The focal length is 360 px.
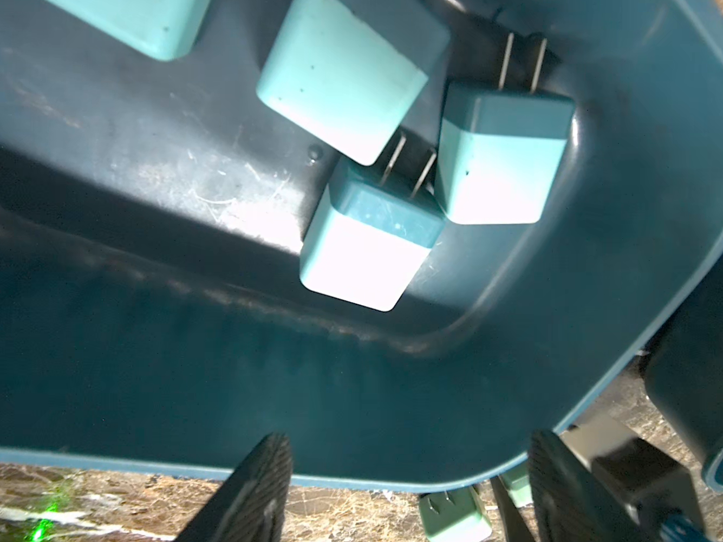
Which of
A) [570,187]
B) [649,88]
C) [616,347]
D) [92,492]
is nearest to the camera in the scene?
[649,88]

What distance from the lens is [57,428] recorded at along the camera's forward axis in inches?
4.24

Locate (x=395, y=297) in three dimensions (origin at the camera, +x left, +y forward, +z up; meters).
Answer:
(-0.014, 0.143, -0.009)

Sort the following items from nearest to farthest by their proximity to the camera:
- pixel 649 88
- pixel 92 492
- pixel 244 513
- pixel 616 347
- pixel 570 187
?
pixel 244 513 < pixel 649 88 < pixel 616 347 < pixel 570 187 < pixel 92 492

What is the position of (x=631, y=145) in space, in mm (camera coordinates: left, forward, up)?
(-102, 123, 44)

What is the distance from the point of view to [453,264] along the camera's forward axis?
16.8 cm

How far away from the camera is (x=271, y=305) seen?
16.4 centimetres

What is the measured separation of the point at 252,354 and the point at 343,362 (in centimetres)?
3.9

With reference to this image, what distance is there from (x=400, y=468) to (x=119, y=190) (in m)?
0.136

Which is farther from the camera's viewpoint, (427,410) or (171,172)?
(427,410)

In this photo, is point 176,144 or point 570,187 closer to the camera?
point 176,144

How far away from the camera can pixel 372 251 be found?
0.424 feet

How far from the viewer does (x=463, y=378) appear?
175 mm

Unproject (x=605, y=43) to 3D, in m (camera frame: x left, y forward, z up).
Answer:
(-0.073, 0.096, 0.063)

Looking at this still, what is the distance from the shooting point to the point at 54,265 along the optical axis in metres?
0.137

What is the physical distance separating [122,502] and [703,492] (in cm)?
57.0

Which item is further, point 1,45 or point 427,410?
point 427,410

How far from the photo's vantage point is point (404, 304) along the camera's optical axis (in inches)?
6.94

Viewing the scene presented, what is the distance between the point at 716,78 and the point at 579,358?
0.098m

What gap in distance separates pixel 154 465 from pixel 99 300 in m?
0.058

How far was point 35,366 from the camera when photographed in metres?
0.116

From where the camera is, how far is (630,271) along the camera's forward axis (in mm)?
126

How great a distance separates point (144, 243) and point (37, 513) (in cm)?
16.7
